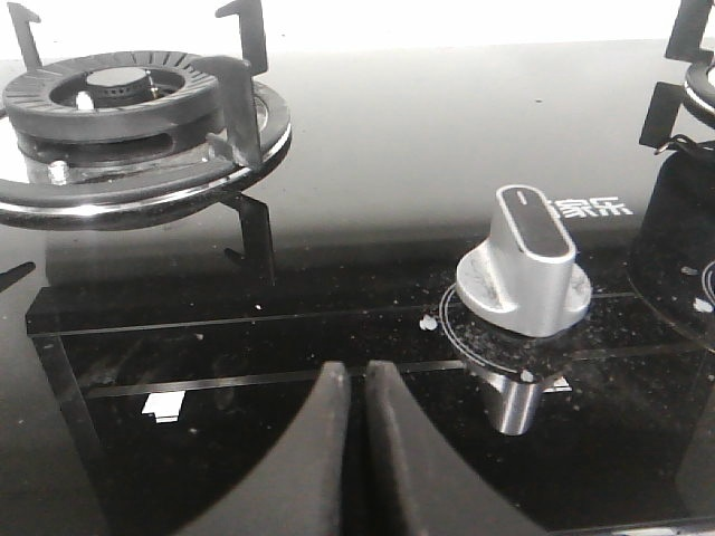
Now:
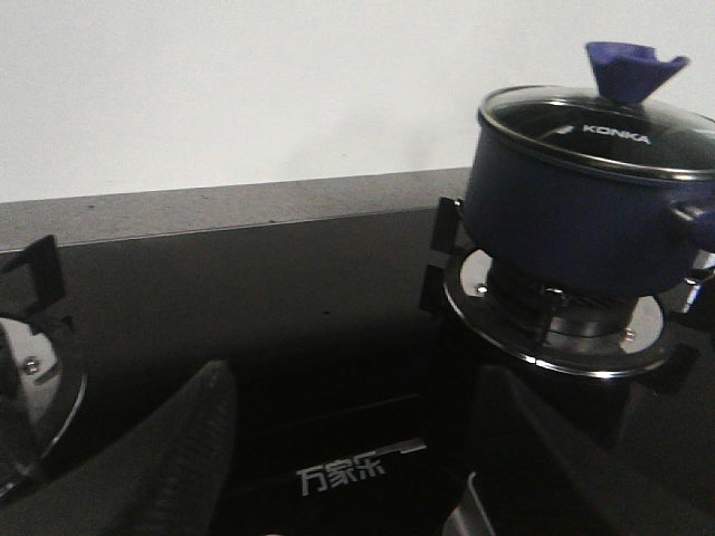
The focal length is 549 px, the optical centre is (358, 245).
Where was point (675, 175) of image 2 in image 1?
out of view
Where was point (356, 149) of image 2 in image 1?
out of view
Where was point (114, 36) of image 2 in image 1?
out of view
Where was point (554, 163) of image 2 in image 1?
out of view
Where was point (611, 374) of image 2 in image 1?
out of view
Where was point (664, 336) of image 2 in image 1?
out of view
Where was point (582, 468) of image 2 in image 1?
on the gripper
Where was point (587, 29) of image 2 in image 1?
out of view
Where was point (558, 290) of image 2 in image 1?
out of view
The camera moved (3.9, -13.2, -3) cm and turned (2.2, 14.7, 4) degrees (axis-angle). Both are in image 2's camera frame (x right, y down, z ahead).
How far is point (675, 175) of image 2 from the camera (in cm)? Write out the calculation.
In image 1: out of view, so can't triangulate
Depth ≈ 28.5 cm
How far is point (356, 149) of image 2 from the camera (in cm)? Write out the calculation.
In image 1: out of view, so can't triangulate
Depth ≈ 59.9 cm
